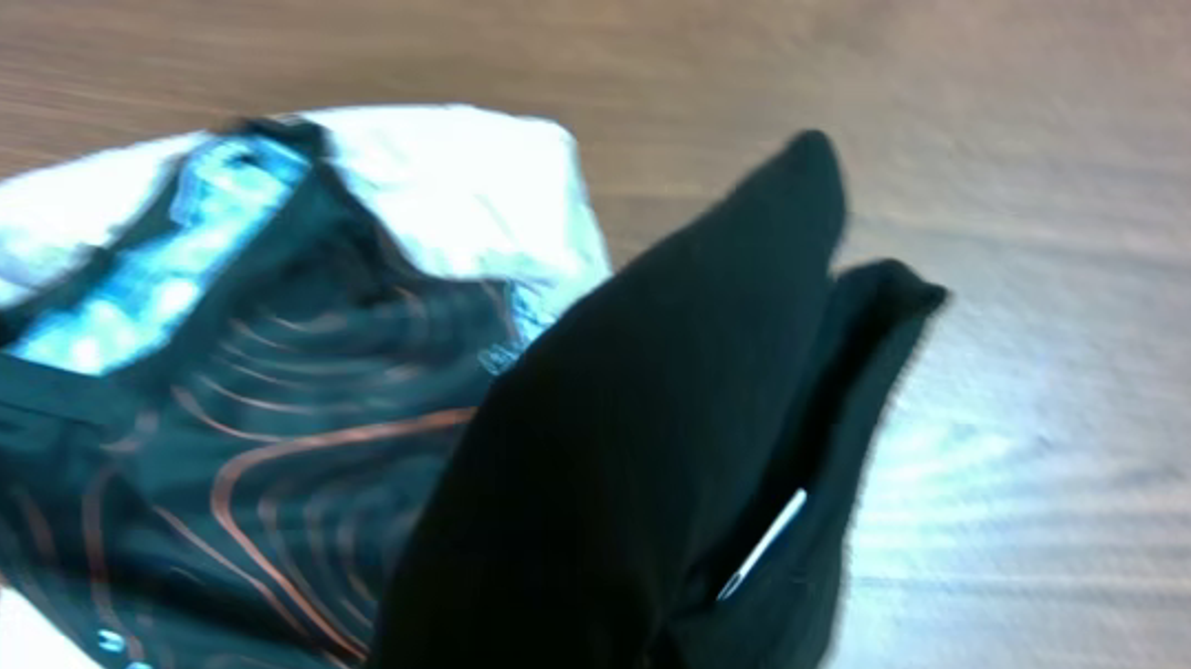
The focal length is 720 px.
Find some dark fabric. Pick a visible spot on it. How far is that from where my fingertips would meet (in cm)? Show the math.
Where the fingertips would meet: pixel (589, 653), depth ≈ 9.5 cm
Dark fabric: pixel (188, 493), depth ≈ 23.7 cm
Ahead = object depth - fingertip depth = 23.7 - 9.5 = 14.2 cm
Right of the fingertips ≈ -13.5 cm
Down from the fingertips ≈ -0.2 cm
Total distance = √(ahead² + right² + down²) = √(14.2² + (-13.5)² + (-0.2)²) = 19.6 cm
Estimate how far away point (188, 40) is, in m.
0.40
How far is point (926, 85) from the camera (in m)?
0.34
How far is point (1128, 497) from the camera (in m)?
0.31
